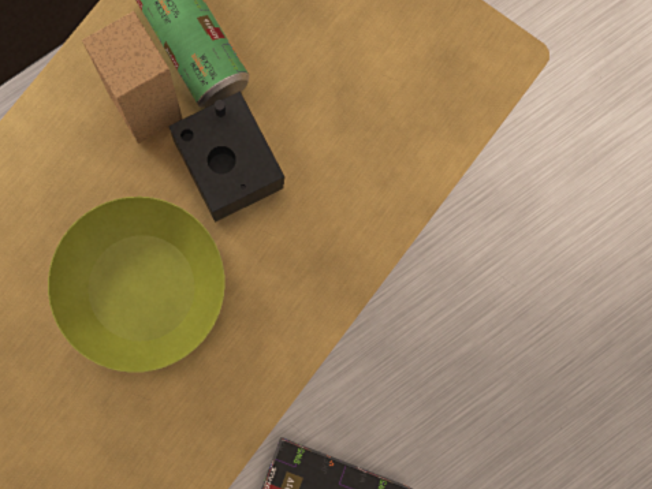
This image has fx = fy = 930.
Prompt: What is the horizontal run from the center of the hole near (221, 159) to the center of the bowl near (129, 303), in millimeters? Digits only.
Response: 128

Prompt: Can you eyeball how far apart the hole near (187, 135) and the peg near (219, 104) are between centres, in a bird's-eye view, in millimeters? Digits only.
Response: 35

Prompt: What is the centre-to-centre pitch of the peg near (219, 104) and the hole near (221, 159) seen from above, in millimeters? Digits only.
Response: 42

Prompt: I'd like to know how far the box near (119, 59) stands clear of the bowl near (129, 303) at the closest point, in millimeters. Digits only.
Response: 57

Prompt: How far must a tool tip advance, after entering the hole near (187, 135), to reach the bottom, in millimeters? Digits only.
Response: 15

